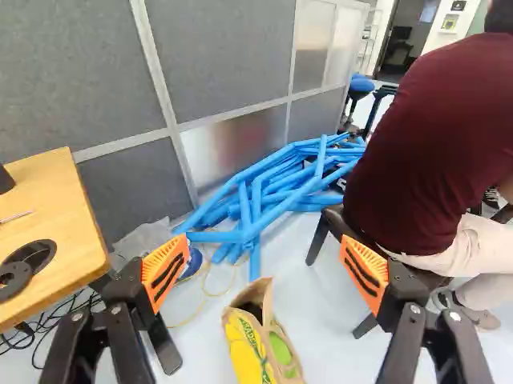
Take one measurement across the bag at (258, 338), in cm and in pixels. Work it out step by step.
Actual size ~ 22.2 cm
Edges: (229, 348), (284, 330)
Size in the image = sqrt((284 - 229)**2 + (348 - 330)**2) = 58 px
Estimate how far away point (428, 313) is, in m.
0.105
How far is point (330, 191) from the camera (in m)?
1.559
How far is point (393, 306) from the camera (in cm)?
11.1
